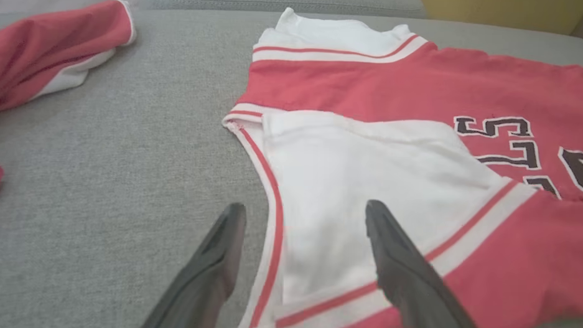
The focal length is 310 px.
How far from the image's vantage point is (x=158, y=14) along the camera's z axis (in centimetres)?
33.4

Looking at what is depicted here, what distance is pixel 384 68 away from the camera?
0.256 meters

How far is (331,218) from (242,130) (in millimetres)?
84

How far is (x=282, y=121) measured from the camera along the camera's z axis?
192 millimetres

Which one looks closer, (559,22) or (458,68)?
(458,68)

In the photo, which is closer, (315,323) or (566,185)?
(315,323)

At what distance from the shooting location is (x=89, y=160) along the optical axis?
6.72 inches

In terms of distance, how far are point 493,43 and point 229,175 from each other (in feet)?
1.245

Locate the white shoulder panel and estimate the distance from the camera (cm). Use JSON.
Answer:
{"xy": [341, 183], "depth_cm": 16.1}

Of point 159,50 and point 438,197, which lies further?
point 159,50

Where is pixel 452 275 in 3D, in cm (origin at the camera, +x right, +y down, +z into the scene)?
(7.5, 5.2, 13.5)

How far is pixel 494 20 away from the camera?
23.25 inches

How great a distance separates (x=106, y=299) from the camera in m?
0.125

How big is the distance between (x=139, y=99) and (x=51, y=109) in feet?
0.173

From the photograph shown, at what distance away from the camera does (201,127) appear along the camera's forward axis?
196 mm

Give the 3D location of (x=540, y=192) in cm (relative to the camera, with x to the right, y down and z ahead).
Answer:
(14.3, 1.6, 16.5)

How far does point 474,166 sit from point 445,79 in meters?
0.106

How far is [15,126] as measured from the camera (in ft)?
0.605
